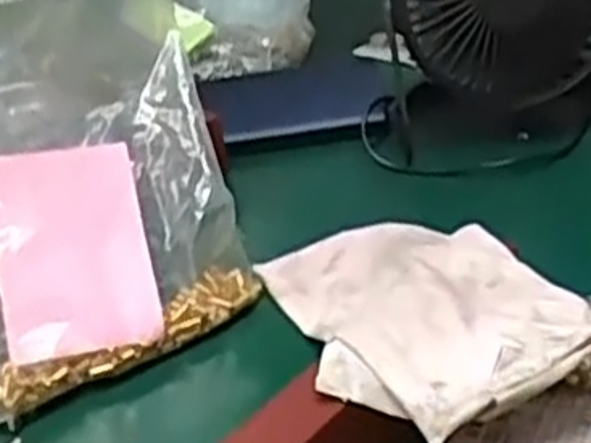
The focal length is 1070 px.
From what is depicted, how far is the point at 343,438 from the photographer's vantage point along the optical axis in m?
0.384

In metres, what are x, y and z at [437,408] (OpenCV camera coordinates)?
(0.049, 0.064, 0.368)

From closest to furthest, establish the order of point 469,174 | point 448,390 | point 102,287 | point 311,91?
point 448,390
point 102,287
point 469,174
point 311,91

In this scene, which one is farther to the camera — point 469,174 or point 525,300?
point 469,174

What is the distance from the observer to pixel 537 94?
0.597 metres

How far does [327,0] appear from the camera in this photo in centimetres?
93.2

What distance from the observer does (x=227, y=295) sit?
0.489 m

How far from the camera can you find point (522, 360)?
0.373 m

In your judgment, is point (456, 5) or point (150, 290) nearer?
point (150, 290)

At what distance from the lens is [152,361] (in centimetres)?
47.0

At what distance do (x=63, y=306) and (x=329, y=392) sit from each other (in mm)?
142

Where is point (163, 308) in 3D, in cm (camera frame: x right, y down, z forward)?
(-5.8, 3.8, 47.5)

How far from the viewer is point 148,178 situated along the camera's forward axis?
494 millimetres

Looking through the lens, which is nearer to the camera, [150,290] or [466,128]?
[150,290]

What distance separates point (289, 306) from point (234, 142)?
0.176m

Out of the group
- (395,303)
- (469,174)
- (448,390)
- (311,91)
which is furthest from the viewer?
(311,91)

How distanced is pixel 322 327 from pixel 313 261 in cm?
7.4

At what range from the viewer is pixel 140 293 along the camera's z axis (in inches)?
18.69

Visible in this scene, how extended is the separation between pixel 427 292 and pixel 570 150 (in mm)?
191

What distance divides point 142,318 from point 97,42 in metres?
0.282

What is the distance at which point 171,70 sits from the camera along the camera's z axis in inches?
19.77

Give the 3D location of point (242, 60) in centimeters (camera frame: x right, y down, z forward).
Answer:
(-3.5, -10.5, 69.3)

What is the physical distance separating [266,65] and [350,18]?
22.9cm
